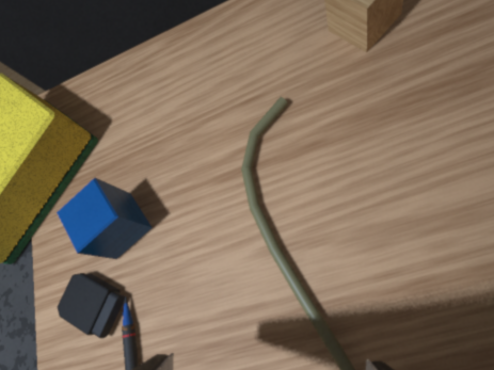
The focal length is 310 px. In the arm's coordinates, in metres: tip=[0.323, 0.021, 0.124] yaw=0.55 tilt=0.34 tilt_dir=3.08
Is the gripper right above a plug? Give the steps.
Plug: pixel (90, 304)
Spot straight below the gripper: (290, 351)
Offset right in the picture ≈ -0.125 m
Offset up in the picture ≈ 0.020 m
Picture right, in the arm's axes = (cos(yaw), sin(yaw)) = (cos(0.55), sin(0.55)) = (0.853, 0.523)
Picture up, in the arm's axes = (-sin(yaw), cos(yaw)) = (-0.523, 0.853)
Move = offset right × picture right + offset up × picture up = -0.125 × (0.853, 0.523) + 0.020 × (-0.523, 0.853) = (-0.117, -0.048) m
New position = tip + move = (0.323, 0.021) + (-0.117, -0.048) = (0.206, -0.027) m
Distance to move = √((-0.117)² + (-0.048)²) = 0.126 m
Lined up (within 0.02 m)? 0.126 ≥ 0.02, so no
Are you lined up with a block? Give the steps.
Block: pixel (104, 220)
Spot straight below the gripper: (290, 351)
Offset right in the picture ≈ -0.101 m
Offset up in the picture ≈ 0.068 m
Picture right, in the arm's axes = (cos(yaw), sin(yaw)) = (cos(0.55), sin(0.55)) = (0.853, 0.523)
Picture up, in the arm's axes = (-sin(yaw), cos(yaw)) = (-0.523, 0.853)
Move = offset right × picture right + offset up × picture up = -0.101 × (0.853, 0.523) + 0.068 × (-0.523, 0.853) = (-0.122, 0.005) m
New position = tip + move = (0.323, 0.021) + (-0.122, 0.005) = (0.201, 0.026) m
Distance to move = √((-0.122)² + 0.005²) = 0.122 m
Lined up (within 0.02 m)? 0.122 ≥ 0.02, so no
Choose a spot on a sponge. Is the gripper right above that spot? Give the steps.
Sponge: pixel (4, 173)
Spot straight below the gripper: (290, 351)
Offset right in the picture ≈ -0.179 m
Offset up in the picture ≈ 0.100 m
Picture right, in the arm's axes = (cos(yaw), sin(yaw)) = (cos(0.55), sin(0.55)) = (0.853, 0.523)
Picture up, in the arm's axes = (-sin(yaw), cos(yaw)) = (-0.523, 0.853)
Move = offset right × picture right + offset up × picture up = -0.179 × (0.853, 0.523) + 0.100 × (-0.523, 0.853) = (-0.205, -0.008) m
New position = tip + move = (0.323, 0.021) + (-0.205, -0.008) = (0.118, 0.013) m
Distance to move = √((-0.205)² + (-0.008)²) = 0.205 m
Lined up (within 0.02 m)? 0.205 ≥ 0.02, so no
